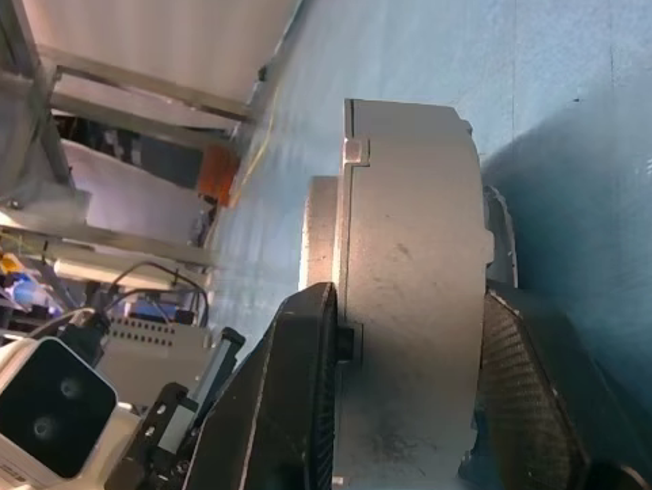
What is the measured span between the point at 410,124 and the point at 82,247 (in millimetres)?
924

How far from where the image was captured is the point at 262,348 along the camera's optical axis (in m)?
0.076

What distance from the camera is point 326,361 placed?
0.238 ft

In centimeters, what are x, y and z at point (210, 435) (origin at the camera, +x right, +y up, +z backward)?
(-1.4, -2.3, -6.6)

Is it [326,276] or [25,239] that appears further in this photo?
[25,239]

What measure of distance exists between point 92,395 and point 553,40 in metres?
0.203

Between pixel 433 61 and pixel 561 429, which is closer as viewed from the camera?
pixel 561 429

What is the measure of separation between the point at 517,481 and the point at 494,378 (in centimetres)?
1.5

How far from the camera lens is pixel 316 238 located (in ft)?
0.352

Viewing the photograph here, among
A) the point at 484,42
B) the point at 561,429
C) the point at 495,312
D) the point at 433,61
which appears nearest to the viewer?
the point at 561,429

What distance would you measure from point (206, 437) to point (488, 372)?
0.153ft

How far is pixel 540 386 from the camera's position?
0.217 feet

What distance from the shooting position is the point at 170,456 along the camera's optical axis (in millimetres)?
194

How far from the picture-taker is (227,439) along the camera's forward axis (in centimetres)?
6.4

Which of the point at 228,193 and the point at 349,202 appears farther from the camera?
the point at 228,193

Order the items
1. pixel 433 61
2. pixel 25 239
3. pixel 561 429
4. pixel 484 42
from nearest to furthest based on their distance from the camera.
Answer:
pixel 561 429 < pixel 484 42 < pixel 433 61 < pixel 25 239

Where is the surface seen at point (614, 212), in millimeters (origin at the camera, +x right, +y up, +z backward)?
(58, 6, -103)

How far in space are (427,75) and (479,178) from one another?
0.140 m

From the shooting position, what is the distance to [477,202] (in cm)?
9.2

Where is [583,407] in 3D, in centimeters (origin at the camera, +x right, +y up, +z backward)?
(3.1, -1.9, -6.2)

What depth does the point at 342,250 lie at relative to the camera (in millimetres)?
92

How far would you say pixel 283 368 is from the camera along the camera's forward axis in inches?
2.81
